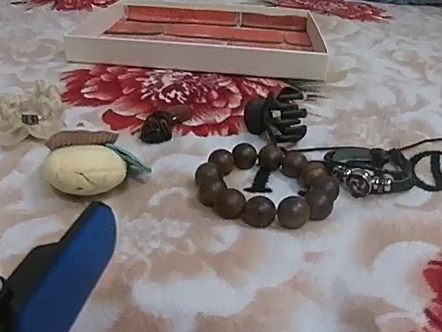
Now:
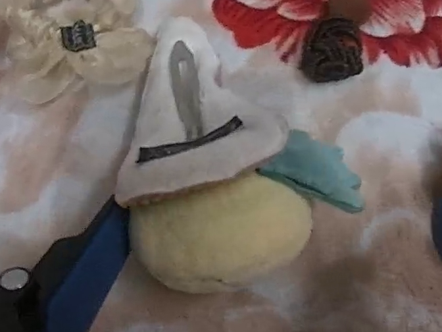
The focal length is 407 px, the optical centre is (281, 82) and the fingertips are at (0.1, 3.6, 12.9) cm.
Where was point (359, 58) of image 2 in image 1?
[168, 129]
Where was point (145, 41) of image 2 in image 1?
[64, 125]
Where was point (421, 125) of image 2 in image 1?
[202, 159]
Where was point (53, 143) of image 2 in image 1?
[12, 161]
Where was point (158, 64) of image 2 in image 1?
[66, 130]
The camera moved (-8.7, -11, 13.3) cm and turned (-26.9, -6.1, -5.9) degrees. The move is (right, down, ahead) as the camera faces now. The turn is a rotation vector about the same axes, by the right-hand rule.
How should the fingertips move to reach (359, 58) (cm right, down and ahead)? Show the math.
In image 1: (168, 129)
Lens distortion: small
Without the rotation = (168, 129) rotated by (26.9, 6.1, 5.9) degrees = (214, -78)
Shift in x = 214 − 359 = -145 px
Pixels from centre = 214 − 281 = -67 px
Depth = (focal length × move right − pixels from centre × move ahead) ÷ shift = (407 × (-8.7) − (-67) × 13.3) ÷ (-145) = (-3540.9 − (-891.1)) ÷ (-145) = -2649.8 ÷ (-145) = 18.3 cm
Right of the camera = (x − centre x) × depth ÷ focal length = (359 − 281) × 18.3 ÷ 407 = 3.5 cm
Down from the camera = (y − centre y) × depth ÷ focal length = (58 − 82) × 18.3 ÷ 407 = -1.1 cm
From the fingertips = (right, down, depth) − fingertips = (3.5, -1.1, 18.3) − (0.1, 3.6, 12.9) = (3.4, -4.7, 5.4) cm
Between the fingers? no
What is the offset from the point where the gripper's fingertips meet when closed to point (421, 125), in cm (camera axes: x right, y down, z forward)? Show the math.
In image 1: (202, 159)
Lens distortion: small
Without the rotation = (202, 159) rotated by (26.9, 6.1, 5.9) degrees = (248, -42)
Shift in x = 248 − 421 = -173 px
Pixels from centre = 248 − 281 = -33 px
Depth = (focal length × move right − pixels from centre × move ahead) ÷ shift = (407 × (-8.7) − (-33) × 13.3) ÷ (-173) = (-3540.9 − (-438.9)) ÷ (-173) = -3102 ÷ (-173) = 17.9 cm
Right of the camera ≈ 6.5 cm
Down from the camera ≈ 2.0 cm
From the fingertips = (right, down, depth) − fingertips = (6.5, 2.0, 17.9) − (0.1, 3.6, 12.9) = (6.4, -1.6, 5.0) cm
Between the fingers? no
